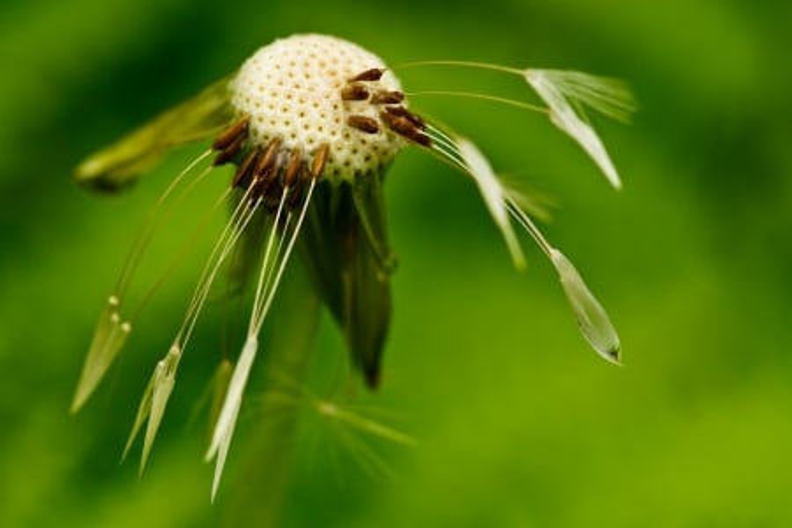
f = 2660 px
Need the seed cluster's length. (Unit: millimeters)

13

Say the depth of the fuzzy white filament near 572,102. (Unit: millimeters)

205

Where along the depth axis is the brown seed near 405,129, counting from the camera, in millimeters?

196

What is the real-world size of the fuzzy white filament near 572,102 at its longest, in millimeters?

10

